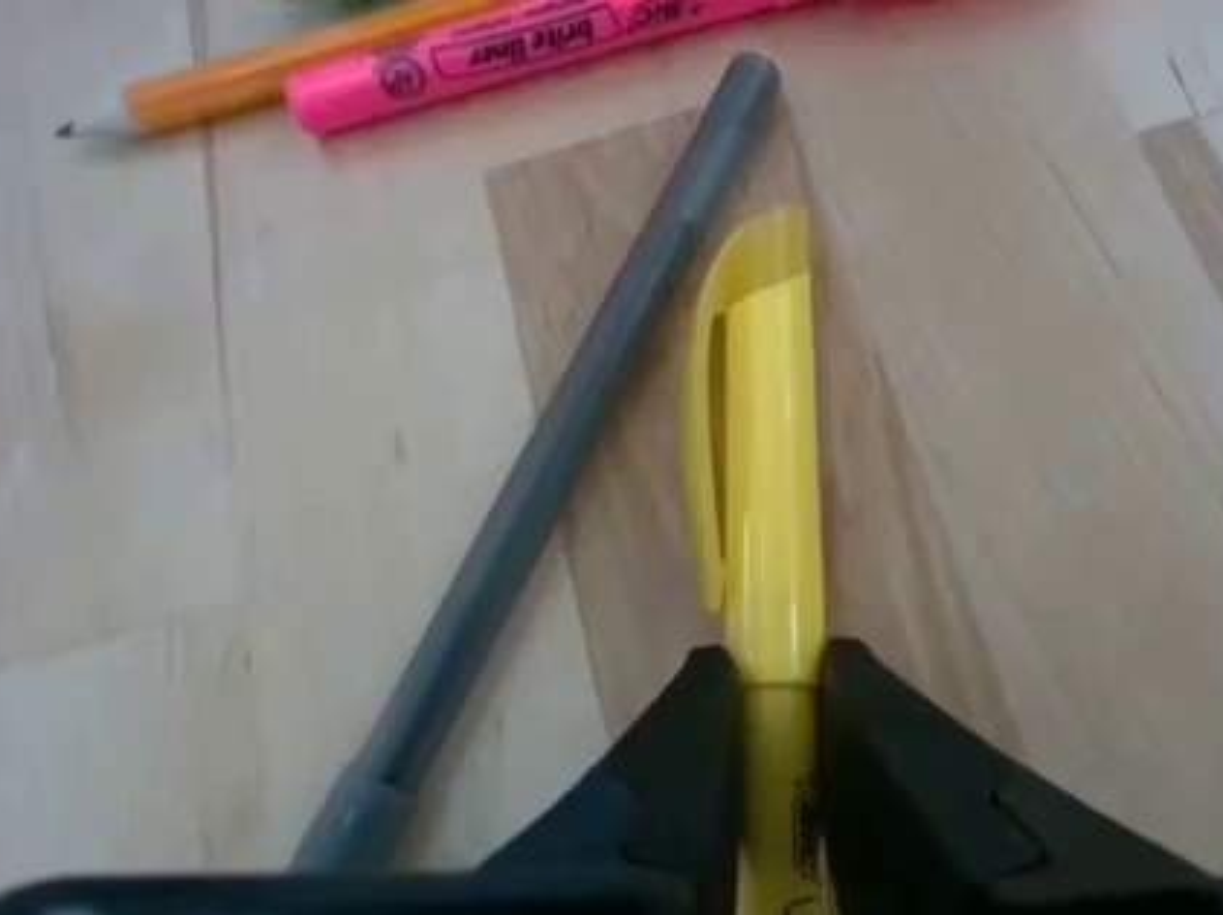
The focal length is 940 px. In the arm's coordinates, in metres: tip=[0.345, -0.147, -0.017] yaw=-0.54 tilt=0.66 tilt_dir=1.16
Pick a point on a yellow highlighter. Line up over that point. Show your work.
Yellow highlighter: at (756, 437)
Spot straight below the gripper: (790, 696)
Error right in the picture ≈ -0.002 m
Error up in the picture ≈ 0.025 m
Picture right, in the arm's axes = (cos(yaw), sin(yaw)) = (cos(-0.54), sin(-0.54)) = (0.858, -0.514)
Picture up, in the arm's axes = (-sin(yaw), cos(yaw)) = (0.514, 0.858)
Move = error right × picture right + error up × picture up = -0.002 × (0.858, -0.514) + 0.025 × (0.514, 0.858) = (0.011, 0.022) m
Target = tip + move = (0.345, -0.147) + (0.011, 0.022) = (0.356, -0.125) m
Distance to move = √(0.011² + 0.022²) = 0.025 m
Lined up to begin with (within 0.02 m)? 0.025 ≥ 0.02, so no
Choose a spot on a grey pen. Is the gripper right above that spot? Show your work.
Grey pen: at (541, 477)
Spot straight below the gripper: (790, 696)
Error right in the picture ≈ -0.026 m
Error up in the picture ≈ 0.023 m
Picture right, in the arm's axes = (cos(yaw), sin(yaw)) = (cos(-0.54), sin(-0.54)) = (0.858, -0.514)
Picture up, in the arm's axes = (-sin(yaw), cos(yaw)) = (0.514, 0.858)
Move = error right × picture right + error up × picture up = -0.026 × (0.858, -0.514) + 0.023 × (0.514, 0.858) = (-0.010, 0.033) m
Target = tip + move = (0.345, -0.147) + (-0.010, 0.033) = (0.335, -0.114) m
Distance to move = √((-0.010)² + 0.033²) = 0.034 m
Lined up (within 0.02 m)? 0.034 ≥ 0.02, so no
